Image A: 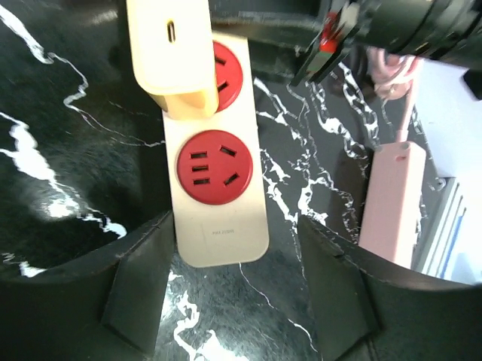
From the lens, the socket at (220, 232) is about 5.8 inches away.
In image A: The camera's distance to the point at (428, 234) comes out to 17.1 inches.
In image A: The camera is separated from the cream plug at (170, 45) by 4.1 inches.
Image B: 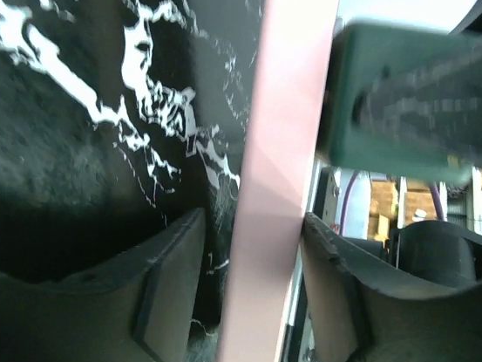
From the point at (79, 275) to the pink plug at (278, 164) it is 2.7 inches.
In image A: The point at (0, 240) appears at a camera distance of 5.1 inches.
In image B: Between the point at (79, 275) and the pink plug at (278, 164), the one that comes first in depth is the point at (79, 275).
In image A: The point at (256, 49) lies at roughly 6.8 inches from the camera.
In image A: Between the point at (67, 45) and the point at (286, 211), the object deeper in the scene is the point at (286, 211).
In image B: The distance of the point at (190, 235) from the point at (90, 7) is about 3.0 inches.
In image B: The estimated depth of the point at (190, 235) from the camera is 4.7 inches.
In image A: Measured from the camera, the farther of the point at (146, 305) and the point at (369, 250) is the point at (369, 250).
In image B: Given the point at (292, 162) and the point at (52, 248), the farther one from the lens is the point at (292, 162).
